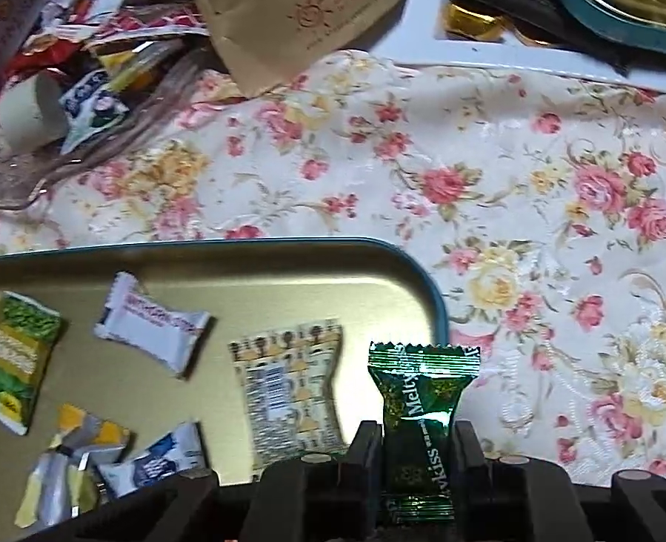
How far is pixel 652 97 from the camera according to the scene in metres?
0.24

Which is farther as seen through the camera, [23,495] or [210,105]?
[210,105]

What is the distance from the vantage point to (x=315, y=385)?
0.734 feet

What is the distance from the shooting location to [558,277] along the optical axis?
237mm

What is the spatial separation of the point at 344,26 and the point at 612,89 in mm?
150

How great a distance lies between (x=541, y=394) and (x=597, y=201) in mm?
101

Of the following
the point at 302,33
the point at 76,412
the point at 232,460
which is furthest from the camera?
the point at 302,33

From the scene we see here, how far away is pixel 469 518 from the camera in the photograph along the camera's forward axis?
0.308 feet

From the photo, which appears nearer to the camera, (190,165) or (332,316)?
(332,316)

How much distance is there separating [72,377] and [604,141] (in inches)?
12.14

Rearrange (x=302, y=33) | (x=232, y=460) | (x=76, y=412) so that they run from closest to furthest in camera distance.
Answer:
(x=232, y=460)
(x=76, y=412)
(x=302, y=33)

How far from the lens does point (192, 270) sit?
0.894 ft

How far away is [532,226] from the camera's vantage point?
247 mm

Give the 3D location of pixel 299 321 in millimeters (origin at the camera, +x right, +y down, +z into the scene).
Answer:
(-16, 23, 254)

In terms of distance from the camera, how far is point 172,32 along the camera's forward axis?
0.950ft

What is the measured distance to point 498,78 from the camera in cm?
25.7

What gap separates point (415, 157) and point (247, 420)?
15.2 cm

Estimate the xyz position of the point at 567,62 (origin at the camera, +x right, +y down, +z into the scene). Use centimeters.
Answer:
(12.1, -11.4, 26.1)

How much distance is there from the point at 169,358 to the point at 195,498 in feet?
0.57

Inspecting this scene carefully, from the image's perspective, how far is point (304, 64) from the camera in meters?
0.30

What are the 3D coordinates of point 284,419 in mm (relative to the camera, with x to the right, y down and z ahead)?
(-21, 61, 223)

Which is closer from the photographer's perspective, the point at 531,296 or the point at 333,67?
the point at 531,296

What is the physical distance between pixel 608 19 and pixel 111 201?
281 millimetres
